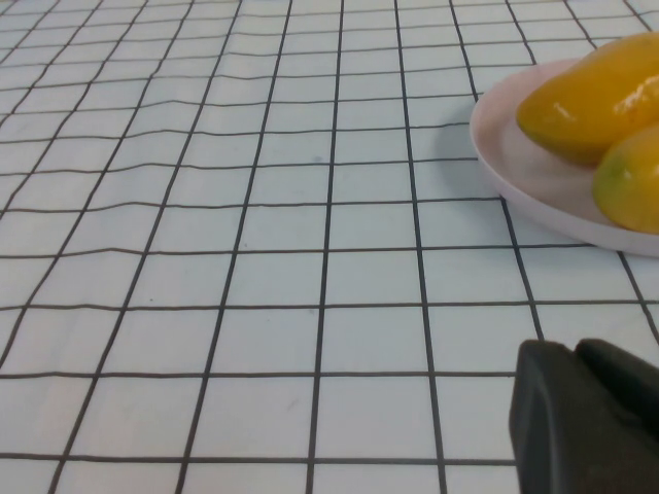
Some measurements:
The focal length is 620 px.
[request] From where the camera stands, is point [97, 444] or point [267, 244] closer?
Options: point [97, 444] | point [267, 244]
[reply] point [97, 444]
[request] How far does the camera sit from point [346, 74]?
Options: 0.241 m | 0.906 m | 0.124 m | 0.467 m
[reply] 0.467 m
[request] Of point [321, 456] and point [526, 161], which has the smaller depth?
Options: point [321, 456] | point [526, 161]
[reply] point [321, 456]
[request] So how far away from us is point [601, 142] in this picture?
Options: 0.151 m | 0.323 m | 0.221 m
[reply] 0.323 m
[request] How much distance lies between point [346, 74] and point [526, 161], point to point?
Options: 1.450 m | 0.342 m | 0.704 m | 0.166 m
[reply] 0.166 m
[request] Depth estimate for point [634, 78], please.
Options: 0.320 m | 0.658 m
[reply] 0.320 m
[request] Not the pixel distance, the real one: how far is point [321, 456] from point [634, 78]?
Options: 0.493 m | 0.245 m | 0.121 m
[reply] 0.245 m
